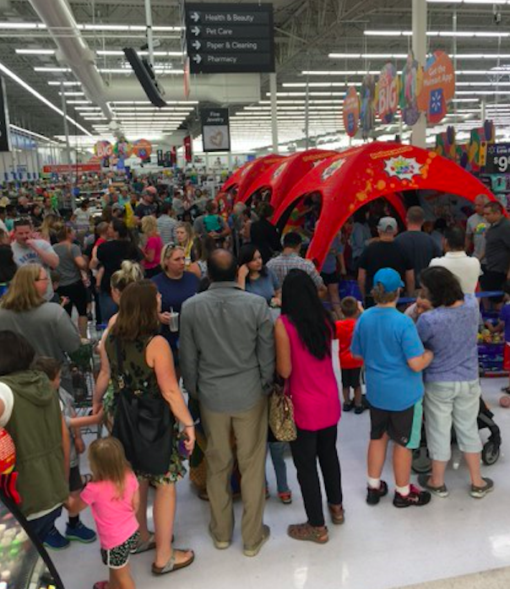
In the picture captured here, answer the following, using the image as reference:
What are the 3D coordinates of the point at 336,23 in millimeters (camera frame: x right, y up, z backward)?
(1904, 6342, -13266)

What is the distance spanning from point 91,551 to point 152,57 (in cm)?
726

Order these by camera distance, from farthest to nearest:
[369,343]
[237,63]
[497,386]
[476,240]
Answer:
[237,63], [476,240], [497,386], [369,343]

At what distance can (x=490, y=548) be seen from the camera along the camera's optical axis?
110 inches

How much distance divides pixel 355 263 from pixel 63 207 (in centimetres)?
1137

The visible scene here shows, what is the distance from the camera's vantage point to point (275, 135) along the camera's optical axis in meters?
17.7

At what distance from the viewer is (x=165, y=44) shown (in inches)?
656

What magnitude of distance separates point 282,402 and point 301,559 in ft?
2.56

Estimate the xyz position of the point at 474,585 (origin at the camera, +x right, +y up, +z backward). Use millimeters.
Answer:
(993, -1313, -2562)

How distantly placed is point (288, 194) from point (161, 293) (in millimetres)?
5477

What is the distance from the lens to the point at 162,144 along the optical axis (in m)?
42.6

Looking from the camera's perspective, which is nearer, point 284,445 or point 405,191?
point 284,445

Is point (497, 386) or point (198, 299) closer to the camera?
point (198, 299)

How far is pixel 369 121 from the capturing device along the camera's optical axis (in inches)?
430

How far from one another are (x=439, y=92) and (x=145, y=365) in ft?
24.8

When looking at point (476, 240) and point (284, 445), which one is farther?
point (476, 240)

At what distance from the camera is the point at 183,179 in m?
23.3

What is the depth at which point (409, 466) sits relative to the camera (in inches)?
121

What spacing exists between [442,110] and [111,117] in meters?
17.0

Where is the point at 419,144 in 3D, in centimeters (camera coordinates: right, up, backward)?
(284, 259, -982)

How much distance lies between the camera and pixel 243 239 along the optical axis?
8016 mm

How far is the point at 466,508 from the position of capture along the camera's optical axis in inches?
123

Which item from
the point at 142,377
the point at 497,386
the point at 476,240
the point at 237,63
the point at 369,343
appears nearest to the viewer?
the point at 142,377
